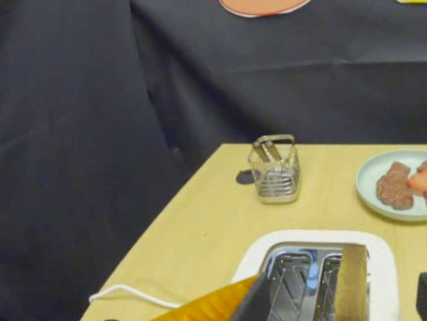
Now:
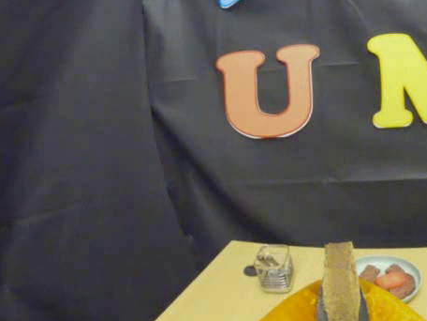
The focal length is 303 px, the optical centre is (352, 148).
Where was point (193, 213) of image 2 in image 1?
[177, 117]
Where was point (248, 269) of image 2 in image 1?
[242, 176]
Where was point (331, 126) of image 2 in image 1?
[344, 0]
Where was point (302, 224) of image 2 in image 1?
[308, 117]
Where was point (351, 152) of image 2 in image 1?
[367, 29]
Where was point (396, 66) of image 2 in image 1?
out of view
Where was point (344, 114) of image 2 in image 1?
out of view
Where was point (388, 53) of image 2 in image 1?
out of view
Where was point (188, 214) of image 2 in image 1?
[173, 122]
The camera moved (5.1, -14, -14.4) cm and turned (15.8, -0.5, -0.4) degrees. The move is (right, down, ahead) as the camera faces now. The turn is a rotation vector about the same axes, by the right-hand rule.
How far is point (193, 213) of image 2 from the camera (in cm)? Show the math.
Match in image 1: (177, 117)
Lens distortion: too large to triangulate
Depth: about 93.4 cm
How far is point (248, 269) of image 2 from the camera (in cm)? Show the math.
Match in image 1: (242, 176)
Lens distortion: too large to triangulate
Depth: about 70.9 cm
